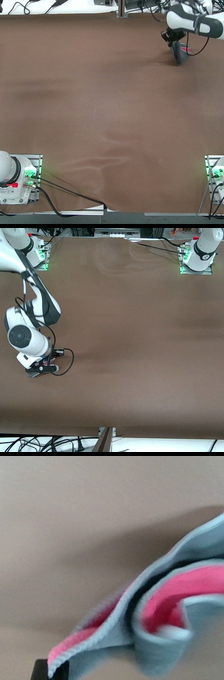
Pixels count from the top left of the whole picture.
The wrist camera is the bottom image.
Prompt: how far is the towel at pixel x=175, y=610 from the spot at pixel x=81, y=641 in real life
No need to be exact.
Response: 8 centimeters

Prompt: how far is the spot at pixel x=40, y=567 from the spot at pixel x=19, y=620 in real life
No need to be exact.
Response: 5 centimeters

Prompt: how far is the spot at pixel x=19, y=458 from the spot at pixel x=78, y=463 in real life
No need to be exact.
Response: 5 centimeters

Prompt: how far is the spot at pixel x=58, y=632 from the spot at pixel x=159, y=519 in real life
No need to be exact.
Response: 14 centimeters

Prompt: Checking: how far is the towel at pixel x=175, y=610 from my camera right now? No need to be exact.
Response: 22 centimeters

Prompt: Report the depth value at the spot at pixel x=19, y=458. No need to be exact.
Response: 26 centimeters

